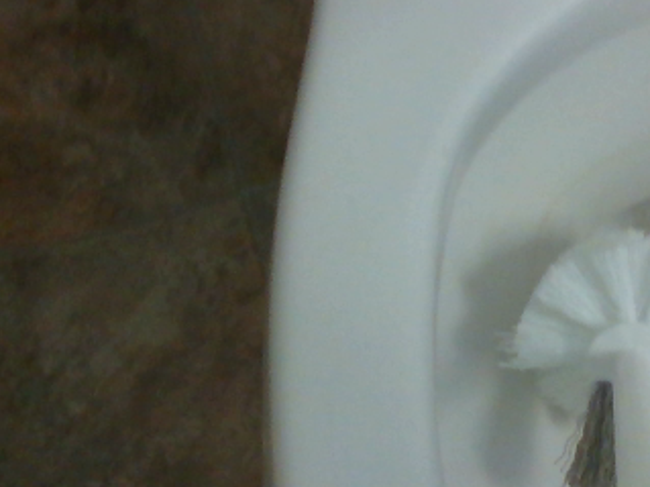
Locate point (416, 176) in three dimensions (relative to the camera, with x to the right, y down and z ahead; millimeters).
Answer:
(21, -15, 277)

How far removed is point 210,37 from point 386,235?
425mm

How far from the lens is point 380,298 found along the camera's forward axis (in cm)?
27.0

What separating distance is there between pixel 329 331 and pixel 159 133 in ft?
1.36

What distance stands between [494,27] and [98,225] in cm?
40.0

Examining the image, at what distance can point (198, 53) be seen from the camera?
2.216 ft

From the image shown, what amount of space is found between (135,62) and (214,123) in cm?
5.6

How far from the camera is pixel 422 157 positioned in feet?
0.91

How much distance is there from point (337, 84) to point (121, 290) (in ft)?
1.26

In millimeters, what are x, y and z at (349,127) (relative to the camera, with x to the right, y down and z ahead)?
(6, -26, 280)

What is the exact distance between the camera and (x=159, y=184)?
659 millimetres

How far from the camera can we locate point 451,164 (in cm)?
28.1

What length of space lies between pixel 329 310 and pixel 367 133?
1.65 inches

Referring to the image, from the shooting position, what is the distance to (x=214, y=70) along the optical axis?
2.207 ft

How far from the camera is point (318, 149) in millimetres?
279

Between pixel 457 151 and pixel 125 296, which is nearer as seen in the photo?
pixel 457 151

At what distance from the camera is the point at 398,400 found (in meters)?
0.27

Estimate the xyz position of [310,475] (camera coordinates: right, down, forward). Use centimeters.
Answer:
(-0.3, 4.9, 26.1)

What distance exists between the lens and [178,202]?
2.156ft
